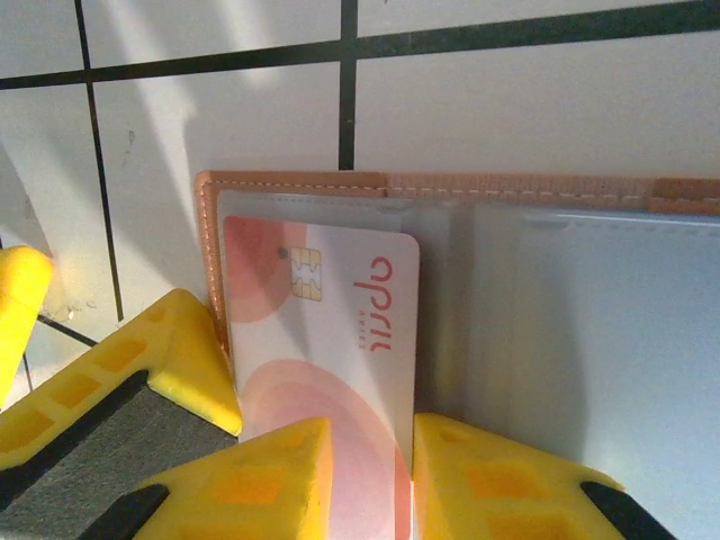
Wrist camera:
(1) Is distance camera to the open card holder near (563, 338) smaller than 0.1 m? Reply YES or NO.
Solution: YES
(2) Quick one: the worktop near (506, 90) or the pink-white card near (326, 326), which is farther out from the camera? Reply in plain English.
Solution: The pink-white card is deeper.
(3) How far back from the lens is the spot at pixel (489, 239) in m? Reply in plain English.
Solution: Depth: 0.074 m.
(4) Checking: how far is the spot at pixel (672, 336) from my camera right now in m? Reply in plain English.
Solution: I'd estimate 0.062 m.
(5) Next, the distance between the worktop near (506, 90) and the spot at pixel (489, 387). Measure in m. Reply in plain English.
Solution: I'd say 0.051 m.
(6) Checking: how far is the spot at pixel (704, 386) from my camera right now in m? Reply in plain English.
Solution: I'd estimate 0.061 m.
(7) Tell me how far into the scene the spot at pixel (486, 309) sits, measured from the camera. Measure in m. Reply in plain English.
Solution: 0.077 m from the camera.
